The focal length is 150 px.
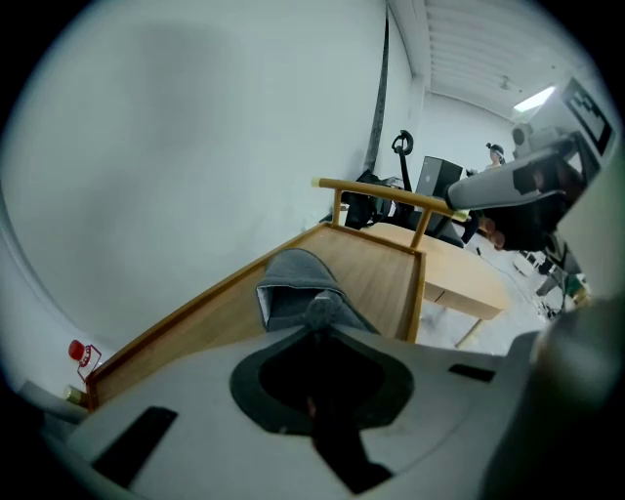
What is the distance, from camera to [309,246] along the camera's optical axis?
35.7 cm

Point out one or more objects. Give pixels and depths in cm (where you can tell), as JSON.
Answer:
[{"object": "grey fabric", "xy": [292, 288]}, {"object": "white wall", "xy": [194, 146], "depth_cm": 21.2}]

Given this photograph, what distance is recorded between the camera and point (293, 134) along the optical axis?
0.42m

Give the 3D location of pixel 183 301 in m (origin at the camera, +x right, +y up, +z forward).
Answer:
(-0.343, -0.128, 0.291)

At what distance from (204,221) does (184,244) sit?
7.3 cm

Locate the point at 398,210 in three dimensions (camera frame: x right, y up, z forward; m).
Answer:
(0.592, 0.297, 0.951)

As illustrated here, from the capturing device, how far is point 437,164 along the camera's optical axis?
1.36 meters

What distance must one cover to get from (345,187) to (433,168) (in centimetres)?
199.3

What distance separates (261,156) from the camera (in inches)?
14.31

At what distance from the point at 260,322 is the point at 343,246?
0.25 m

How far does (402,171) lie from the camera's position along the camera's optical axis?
0.84 meters

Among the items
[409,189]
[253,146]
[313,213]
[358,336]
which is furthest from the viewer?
[409,189]

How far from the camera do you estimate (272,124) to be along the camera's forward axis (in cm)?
34.2

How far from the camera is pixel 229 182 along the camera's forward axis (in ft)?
1.03

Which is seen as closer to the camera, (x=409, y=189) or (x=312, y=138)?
(x=312, y=138)

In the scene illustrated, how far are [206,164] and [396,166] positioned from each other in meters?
2.83

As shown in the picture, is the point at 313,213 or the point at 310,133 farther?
the point at 313,213

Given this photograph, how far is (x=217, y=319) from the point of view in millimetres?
188
